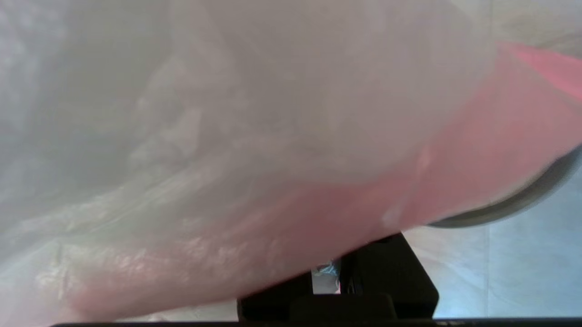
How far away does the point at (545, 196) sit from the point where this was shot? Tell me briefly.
0.424 m.
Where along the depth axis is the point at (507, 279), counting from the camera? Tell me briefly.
The depth is 0.543 m.
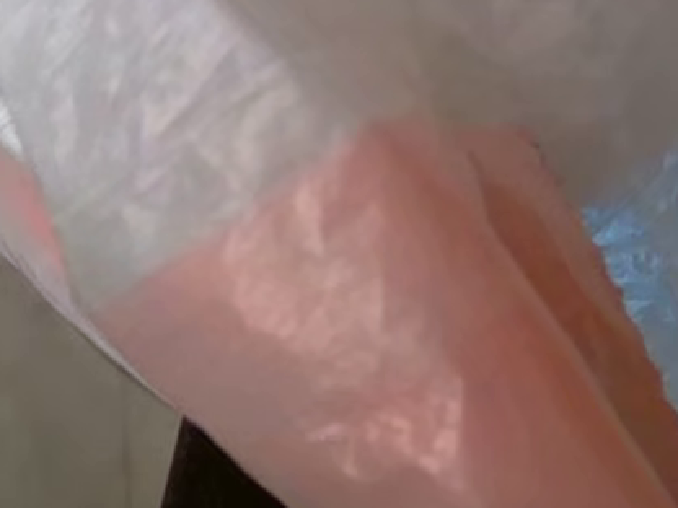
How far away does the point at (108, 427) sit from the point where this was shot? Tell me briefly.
0.697 m.
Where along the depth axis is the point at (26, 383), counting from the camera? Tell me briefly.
The depth is 0.746 m.
